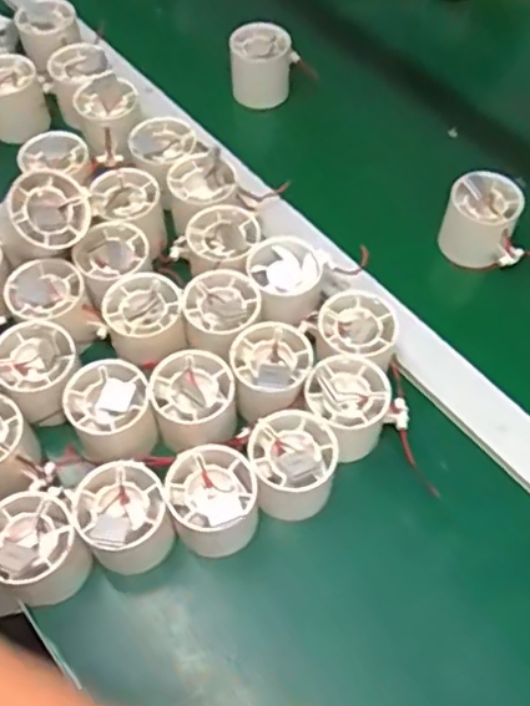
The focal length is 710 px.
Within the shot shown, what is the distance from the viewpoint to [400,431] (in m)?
0.47

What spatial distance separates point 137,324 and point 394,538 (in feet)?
0.73

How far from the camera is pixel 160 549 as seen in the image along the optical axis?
441 mm

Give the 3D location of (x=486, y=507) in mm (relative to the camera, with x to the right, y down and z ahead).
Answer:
(145, 101, 457)

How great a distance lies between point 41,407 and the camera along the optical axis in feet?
1.54

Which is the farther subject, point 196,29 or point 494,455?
point 196,29

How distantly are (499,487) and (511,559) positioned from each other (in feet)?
0.15

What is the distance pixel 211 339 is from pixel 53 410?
0.12 metres

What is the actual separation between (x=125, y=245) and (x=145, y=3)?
0.80m

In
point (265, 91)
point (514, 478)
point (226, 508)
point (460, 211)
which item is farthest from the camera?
point (265, 91)

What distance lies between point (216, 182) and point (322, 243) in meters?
0.10

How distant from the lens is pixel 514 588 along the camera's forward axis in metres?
0.44

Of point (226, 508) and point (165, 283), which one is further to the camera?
point (165, 283)

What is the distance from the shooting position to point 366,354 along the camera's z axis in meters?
0.47

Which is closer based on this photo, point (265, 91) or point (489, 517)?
point (489, 517)

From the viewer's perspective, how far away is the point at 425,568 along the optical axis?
442mm

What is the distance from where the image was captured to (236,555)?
0.45 m

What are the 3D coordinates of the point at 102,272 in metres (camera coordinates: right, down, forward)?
(-0.116, -0.058, 0.507)

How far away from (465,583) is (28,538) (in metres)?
0.27

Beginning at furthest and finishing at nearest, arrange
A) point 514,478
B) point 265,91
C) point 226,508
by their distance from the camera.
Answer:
1. point 265,91
2. point 514,478
3. point 226,508

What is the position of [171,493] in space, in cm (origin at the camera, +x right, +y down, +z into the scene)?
(-5.6, 8.5, 42.2)

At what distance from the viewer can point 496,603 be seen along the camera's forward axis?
433 mm

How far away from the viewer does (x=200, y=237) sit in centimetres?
52.7
